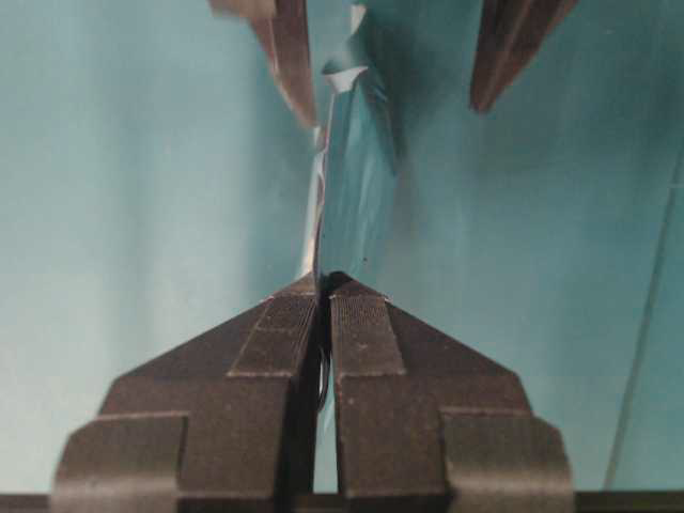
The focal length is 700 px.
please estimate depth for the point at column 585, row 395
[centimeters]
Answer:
34.6 centimeters.
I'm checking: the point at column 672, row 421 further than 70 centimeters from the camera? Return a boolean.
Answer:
False
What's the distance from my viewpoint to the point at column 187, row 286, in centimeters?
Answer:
32.1 centimeters.
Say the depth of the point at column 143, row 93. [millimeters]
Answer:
286 millimeters.
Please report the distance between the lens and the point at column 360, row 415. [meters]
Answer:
0.083 meters.
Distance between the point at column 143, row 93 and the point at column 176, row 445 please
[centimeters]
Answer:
23.6 centimeters.
